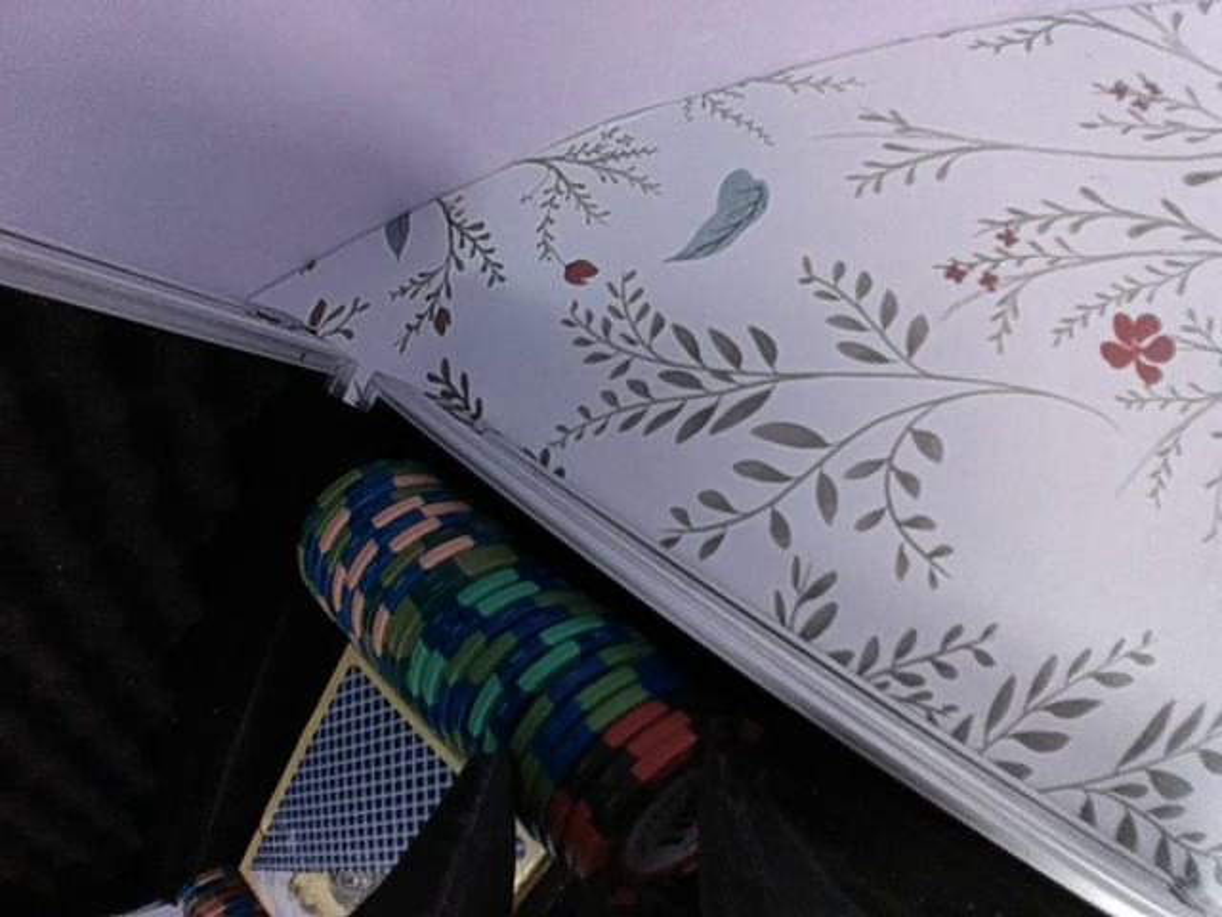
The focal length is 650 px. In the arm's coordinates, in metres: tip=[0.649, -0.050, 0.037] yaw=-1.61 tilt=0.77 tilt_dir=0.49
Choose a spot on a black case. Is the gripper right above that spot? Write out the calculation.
Black case: pixel (134, 575)
Spot straight below the gripper: (608, 779)
Offset right in the image ≈ -0.100 m
Offset up in the image ≈ 0.029 m
Image right, in the arm's axes = (cos(yaw), sin(yaw)) = (cos(-1.61), sin(-1.61)) = (-0.039, -0.999)
Image up, in the arm's axes = (-sin(yaw), cos(yaw)) = (0.999, -0.039)
Move = offset right * image right + offset up * image up = -0.100 * (-0.039, -0.999) + 0.029 * (0.999, -0.039) = (0.033, 0.099) m
New position = tip + move = (0.649, -0.050) + (0.033, 0.099) = (0.682, 0.049) m
Distance to move = sqrt(0.033^2 + 0.099^2) = 0.104 m
Lined up (within 0.02 m)? 0.104 >= 0.02, so no
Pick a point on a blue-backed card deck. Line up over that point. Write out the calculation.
Blue-backed card deck: pixel (354, 791)
Spot straight below the gripper: (608, 779)
Offset right in the image ≈ -0.066 m
Offset up in the image ≈ -0.018 m
Image right, in the arm's axes = (cos(yaw), sin(yaw)) = (cos(-1.61), sin(-1.61)) = (-0.039, -0.999)
Image up, in the arm's axes = (-sin(yaw), cos(yaw)) = (0.999, -0.039)
Move = offset right * image right + offset up * image up = -0.066 * (-0.039, -0.999) + (-0.018) * (0.999, -0.039) = (-0.015, 0.067) m
New position = tip + move = (0.649, -0.050) + (-0.015, 0.067) = (0.634, 0.017) m
Distance to move = sqrt((-0.015)^2 + 0.067^2) = 0.069 m
Lined up before the move (within 0.02 m)? 0.069 >= 0.02, so no
